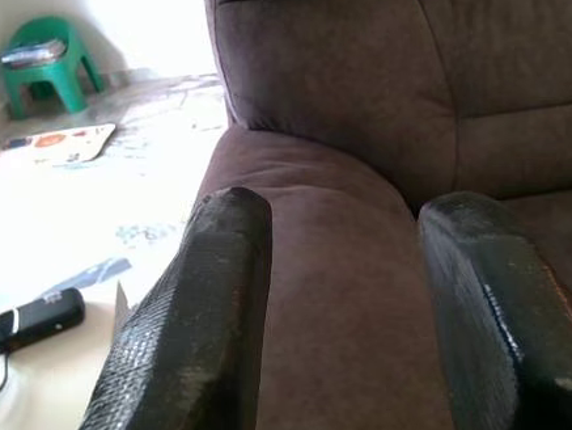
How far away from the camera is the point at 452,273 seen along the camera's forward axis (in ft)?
0.258

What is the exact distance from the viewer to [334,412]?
0.330 meters

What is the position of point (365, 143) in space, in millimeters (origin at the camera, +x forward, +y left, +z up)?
(681, -104, 94)

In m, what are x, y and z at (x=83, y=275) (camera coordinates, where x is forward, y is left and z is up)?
(1.442, 0.538, -0.158)

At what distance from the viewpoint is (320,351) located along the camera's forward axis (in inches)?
14.46

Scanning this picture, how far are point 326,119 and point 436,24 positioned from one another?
188mm

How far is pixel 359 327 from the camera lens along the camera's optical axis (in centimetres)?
39.5

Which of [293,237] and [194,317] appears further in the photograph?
[293,237]

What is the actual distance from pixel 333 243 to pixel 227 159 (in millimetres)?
251

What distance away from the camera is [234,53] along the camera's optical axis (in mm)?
692

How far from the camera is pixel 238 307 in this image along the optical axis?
0.064m

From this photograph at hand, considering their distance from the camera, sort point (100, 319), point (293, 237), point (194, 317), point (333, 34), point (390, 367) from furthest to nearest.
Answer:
point (100, 319), point (333, 34), point (293, 237), point (390, 367), point (194, 317)

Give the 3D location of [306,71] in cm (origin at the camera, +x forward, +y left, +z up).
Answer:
(66.5, -2.7, 18.5)

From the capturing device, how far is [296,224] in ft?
1.663

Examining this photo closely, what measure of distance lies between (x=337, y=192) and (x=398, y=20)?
250mm

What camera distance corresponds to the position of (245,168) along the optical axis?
639 mm

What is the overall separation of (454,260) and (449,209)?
15 millimetres

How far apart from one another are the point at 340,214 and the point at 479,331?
475mm

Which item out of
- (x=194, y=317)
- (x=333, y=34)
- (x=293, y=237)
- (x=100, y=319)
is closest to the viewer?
(x=194, y=317)

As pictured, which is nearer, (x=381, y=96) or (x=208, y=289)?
(x=208, y=289)

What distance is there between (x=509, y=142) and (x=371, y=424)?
0.491m

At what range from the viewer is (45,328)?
29.96 inches

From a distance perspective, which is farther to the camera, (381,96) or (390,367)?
(381,96)
